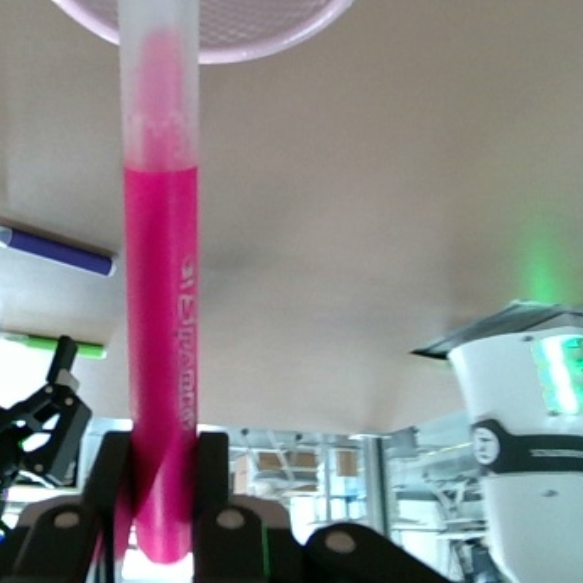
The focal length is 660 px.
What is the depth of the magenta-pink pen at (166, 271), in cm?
13.6
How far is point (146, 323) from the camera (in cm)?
13.8
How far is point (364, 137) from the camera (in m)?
0.389
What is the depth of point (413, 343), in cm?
75.6
